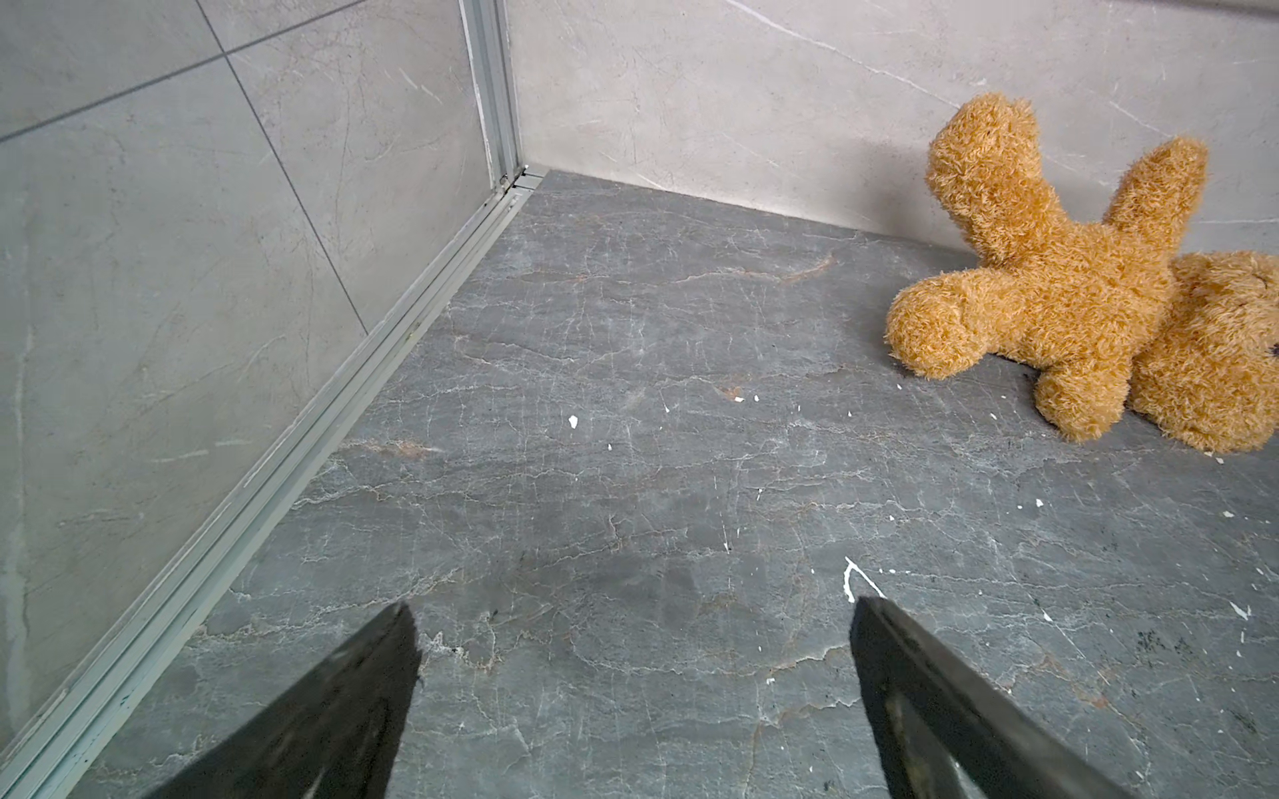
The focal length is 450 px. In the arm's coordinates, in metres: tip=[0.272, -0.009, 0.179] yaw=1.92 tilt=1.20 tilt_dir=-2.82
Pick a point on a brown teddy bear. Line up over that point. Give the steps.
Brown teddy bear: pixel (1063, 301)
Going straight down, the gripper lands at: (618, 734)
Error right in the picture ~ 0.331 m
Error up in the picture ~ 0.245 m
Picture right, in the arm's axes = (cos(yaw), sin(yaw)) = (cos(1.92), sin(1.92)) = (-0.342, 0.940)
Picture up, in the arm's axes = (-sin(yaw), cos(yaw)) = (-0.940, -0.342)
Move = error right * picture right + error up * picture up = 0.331 * (-0.342, 0.940) + 0.245 * (-0.940, -0.342) = (-0.344, 0.227) m
Target = tip + move = (0.272, -0.009) + (-0.344, 0.227) = (-0.072, 0.218) m
Distance to move = sqrt((-0.344)**2 + 0.227**2) = 0.412 m
Lined up to begin with (within 0.02 m)? 0.412 >= 0.02, so no
